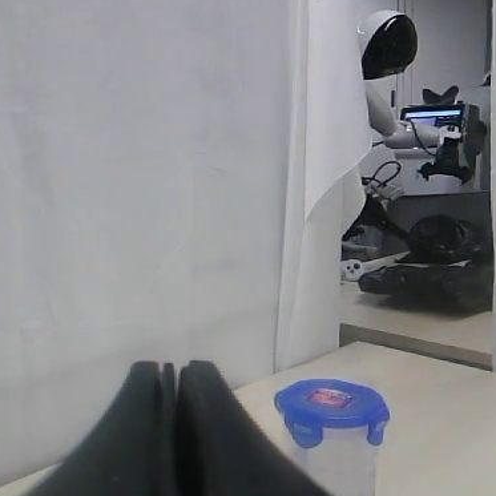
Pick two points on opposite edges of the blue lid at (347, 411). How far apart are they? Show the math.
Physical size ~ 8.2 cm
Edge pixels: (282, 414), (387, 410)
Size in the image = sqrt((387 - 282)**2 + (414 - 410)**2) = 105 px
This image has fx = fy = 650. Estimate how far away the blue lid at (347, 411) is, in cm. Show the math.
Depth = focal length * physical size / size in the image = 650 * 8.2 / 105 = 50.8 cm
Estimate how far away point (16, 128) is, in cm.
72.2
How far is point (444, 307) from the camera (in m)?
1.400
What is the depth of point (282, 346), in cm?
108.6
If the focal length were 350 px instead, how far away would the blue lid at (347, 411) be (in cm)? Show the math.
Depth = focal length * physical size / size in the image = 350 * 8.2 / 105 = 27.3 cm
